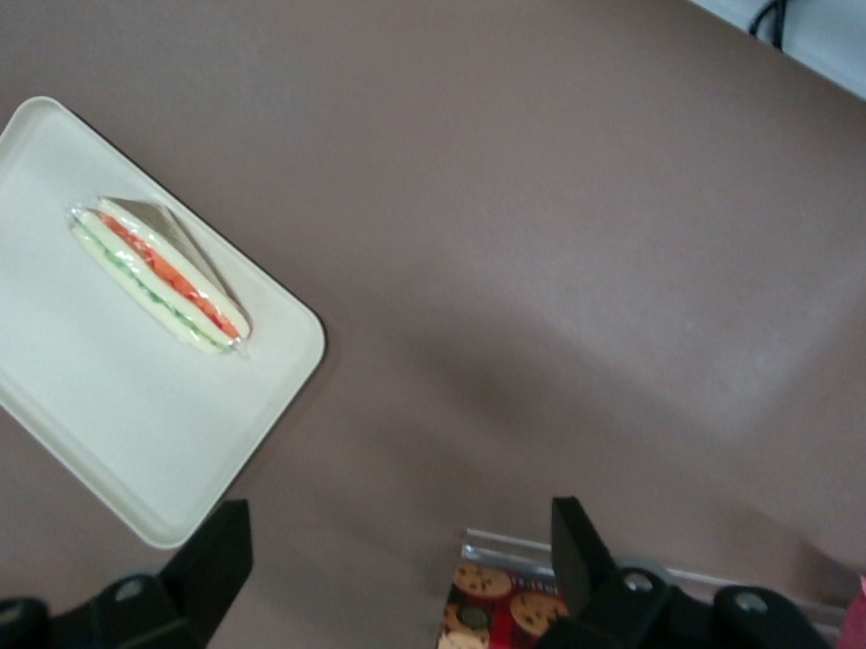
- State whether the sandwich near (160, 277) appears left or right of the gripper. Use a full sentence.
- To grasp the sandwich near (160, 277), the jaws have to slide left.
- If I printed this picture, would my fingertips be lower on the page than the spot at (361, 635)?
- No.
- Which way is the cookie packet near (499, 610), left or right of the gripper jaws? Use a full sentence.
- The lateral correction needed for the cookie packet near (499, 610) is to the right.
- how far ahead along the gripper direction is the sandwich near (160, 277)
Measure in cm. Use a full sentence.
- The approach depth from the fingertips to the sandwich near (160, 277) is about 28.3cm.
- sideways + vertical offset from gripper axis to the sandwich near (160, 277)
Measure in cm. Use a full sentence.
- In gripper coordinates, pointing the fingers straight at the sandwich near (160, 277) calls for a shift of 22.3cm to the left and 5.7cm up.
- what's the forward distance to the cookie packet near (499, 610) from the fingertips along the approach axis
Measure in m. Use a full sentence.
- Ignoring sideways offset, the cookie packet near (499, 610) is ahead of the fingertips along the tool axis by 0.177m.
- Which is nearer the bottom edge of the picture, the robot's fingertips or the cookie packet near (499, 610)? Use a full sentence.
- The cookie packet near (499, 610) is closer to the bottom edge than the robot's fingertips.
